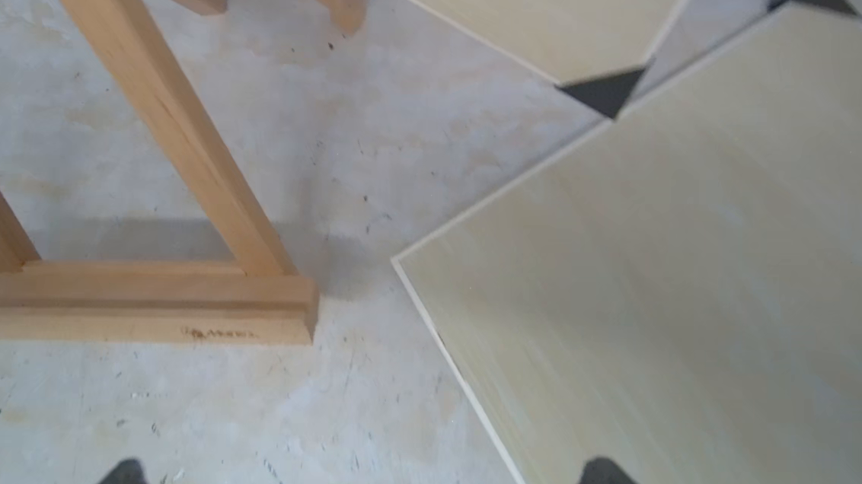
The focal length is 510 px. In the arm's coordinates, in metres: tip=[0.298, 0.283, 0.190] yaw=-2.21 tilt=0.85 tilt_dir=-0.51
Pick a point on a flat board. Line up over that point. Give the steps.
Flat board: at (753, 326)
Going straight down, the gripper lands at: (420, 422)
Offset right in the image ≈ 0.165 m
Offset up in the image ≈ 0.043 m
Image right, in the arm's axes = (cos(yaw), sin(yaw)) = (cos(-2.21), sin(-2.21)) = (-0.597, -0.803)
Image up, in the arm's axes = (-sin(yaw), cos(yaw)) = (0.803, -0.597)
Move = offset right × image right + offset up × image up = 0.165 × (-0.597, -0.803) + 0.043 × (0.803, -0.597) = (-0.064, -0.158) m
Target = tip + move = (0.298, 0.283) + (-0.064, -0.158) = (0.234, 0.125) m
Distance to move = √((-0.064)² + (-0.158)²) = 0.170 m
Lined up before the move (within 0.02 m)? 0.170 ≥ 0.02, so no
